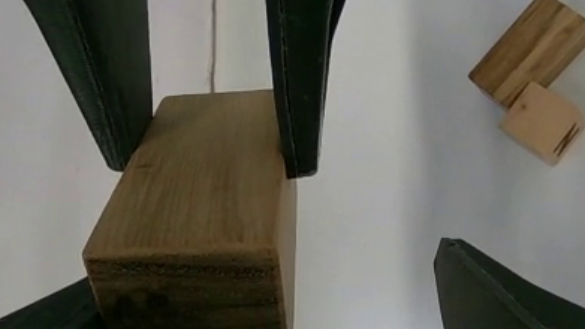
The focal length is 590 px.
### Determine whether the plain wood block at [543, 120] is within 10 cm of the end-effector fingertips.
no

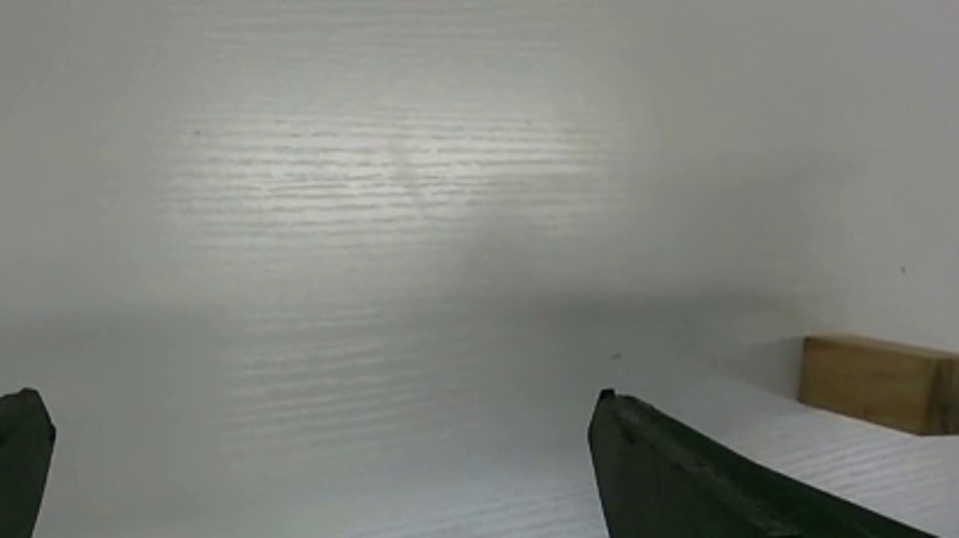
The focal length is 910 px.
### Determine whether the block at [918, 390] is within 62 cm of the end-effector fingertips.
yes

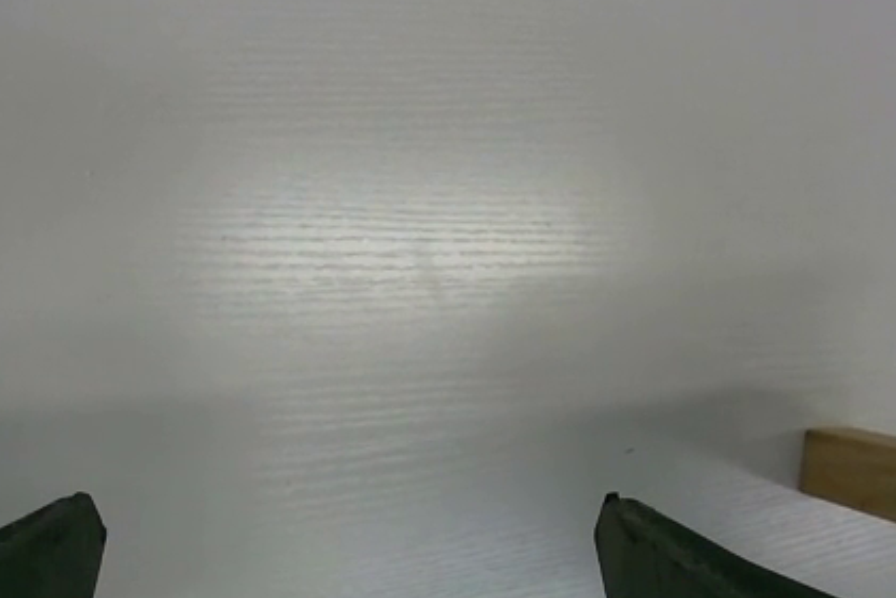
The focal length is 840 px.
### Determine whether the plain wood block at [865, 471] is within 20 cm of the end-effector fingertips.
no

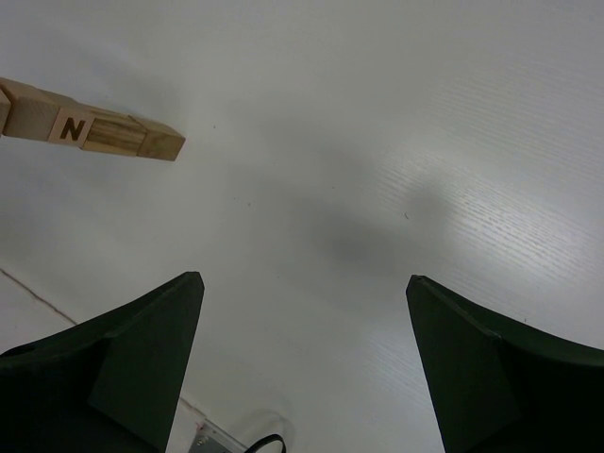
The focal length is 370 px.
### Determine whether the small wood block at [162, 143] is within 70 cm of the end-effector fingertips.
yes

